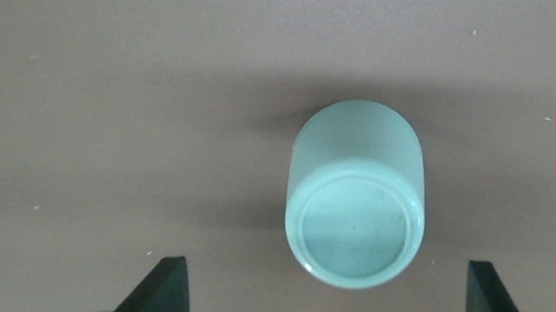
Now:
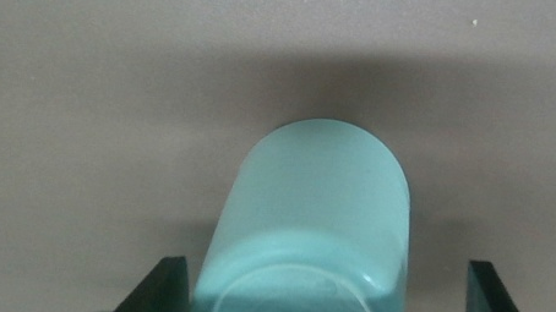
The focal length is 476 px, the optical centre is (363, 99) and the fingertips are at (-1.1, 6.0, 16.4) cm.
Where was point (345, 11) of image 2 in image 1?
[381, 22]
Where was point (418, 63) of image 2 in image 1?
[430, 67]
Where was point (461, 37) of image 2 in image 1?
[463, 43]
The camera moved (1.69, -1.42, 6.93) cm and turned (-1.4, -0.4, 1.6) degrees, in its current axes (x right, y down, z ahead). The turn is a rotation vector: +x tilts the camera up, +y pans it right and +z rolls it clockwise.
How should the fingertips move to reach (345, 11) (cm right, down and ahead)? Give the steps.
Match in image 1: (381, 22)
Lens distortion: small
With the camera's turn undone = (381, 22) rotated by (1.4, 0.4, -1.6) degrees = (382, 9)
Disparity in x = 382 - 345 = 37 px
Pixels from centre = 382 - 363 = 19 px
Depth = (focal length × move right - pixels from centre × move ahead) / disparity = (476 × 1.69 - 19 × 6.93) / 37 = (804.44 - 131.67) / 37 = 672.77 / 37 = 18.2 cm
Right of the camera = (x - centre x) × depth / focal length = (345 - 363) × 18.2 / 476 = -0.7 cm
Down from the camera = (y - centre y) × depth / focal length = (11 - 99) × 18.2 / 476 = -3.4 cm
Offset = (right, down, depth) - fingertips = (-0.7, -3.4, 18.2) - (-1.1, 6.0, 16.4) = (0.4, -9.4, 1.8) cm
Would the fingertips close on that exact spot? no
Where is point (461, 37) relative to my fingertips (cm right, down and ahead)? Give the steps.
Match in image 1: (463, 43)
Lens distortion: small
With the camera's turn undone = (463, 43) rotated by (1.4, 0.4, -1.6) degrees = (465, 28)
Disparity in y = 28 - 37 = -9 px, too small to triangulate
Estimated depth ≈ 18.6 cm
Right of the camera = (x - centre x) × depth / focal length = (461 - 363) × 18.6 / 476 = 3.8 cm
Down from the camera = (y - centre y) × depth / focal length = (37 - 99) × 18.6 / 476 = -2.4 cm
Offset = (right, down, depth) - fingertips = (3.8, -2.4, 18.6) - (-1.1, 6.0, 16.4) = (4.9, -8.4, 2.2) cm
Would the fingertips close on that exact spot? no
